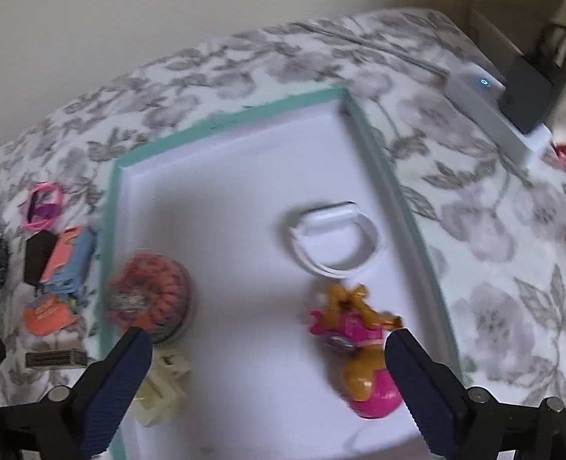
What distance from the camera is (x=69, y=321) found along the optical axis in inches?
8.81

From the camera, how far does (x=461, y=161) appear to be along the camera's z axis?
0.232 metres

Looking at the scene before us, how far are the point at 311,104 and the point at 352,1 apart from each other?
10.56 inches

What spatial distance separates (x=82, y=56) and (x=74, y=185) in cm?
25.4

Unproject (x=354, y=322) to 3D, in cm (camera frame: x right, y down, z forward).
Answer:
(4.1, 5.3, 16.9)

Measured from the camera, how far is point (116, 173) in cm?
26.5

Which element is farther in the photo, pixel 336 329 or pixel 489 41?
pixel 489 41

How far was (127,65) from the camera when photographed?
0.404 meters

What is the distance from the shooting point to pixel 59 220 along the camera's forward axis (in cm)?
29.4

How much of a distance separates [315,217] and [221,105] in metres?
0.195

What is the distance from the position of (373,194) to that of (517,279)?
134 mm

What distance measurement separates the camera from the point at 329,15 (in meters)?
0.379

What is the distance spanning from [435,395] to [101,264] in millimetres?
240

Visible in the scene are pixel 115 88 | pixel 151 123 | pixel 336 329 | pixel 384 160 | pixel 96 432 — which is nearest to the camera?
pixel 96 432

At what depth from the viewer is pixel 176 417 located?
0.181 meters

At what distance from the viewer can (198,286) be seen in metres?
0.223

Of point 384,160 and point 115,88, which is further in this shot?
point 115,88

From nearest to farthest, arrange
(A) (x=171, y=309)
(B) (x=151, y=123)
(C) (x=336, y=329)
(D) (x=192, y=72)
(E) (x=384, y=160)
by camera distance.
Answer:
(C) (x=336, y=329) → (A) (x=171, y=309) → (E) (x=384, y=160) → (B) (x=151, y=123) → (D) (x=192, y=72)

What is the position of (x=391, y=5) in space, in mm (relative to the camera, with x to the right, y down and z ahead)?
(176, -355, 369)

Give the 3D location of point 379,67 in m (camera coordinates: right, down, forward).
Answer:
(0.109, -0.182, 0.299)

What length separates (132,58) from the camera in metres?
0.397

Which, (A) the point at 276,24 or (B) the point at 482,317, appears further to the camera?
(A) the point at 276,24

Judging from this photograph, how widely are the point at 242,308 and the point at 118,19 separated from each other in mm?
455
